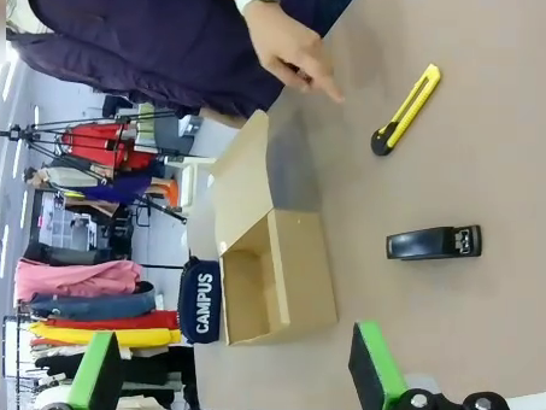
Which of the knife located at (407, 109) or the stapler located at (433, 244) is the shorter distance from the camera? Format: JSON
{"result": "stapler"}
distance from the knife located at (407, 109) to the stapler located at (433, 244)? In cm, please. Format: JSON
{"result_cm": 19.1}
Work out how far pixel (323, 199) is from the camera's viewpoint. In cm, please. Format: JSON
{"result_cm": 70.1}
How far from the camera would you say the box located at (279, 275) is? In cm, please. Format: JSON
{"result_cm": 63.2}
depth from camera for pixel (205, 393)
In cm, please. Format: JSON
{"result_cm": 111.0}
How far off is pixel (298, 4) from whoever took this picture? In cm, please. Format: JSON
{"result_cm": 81.9}
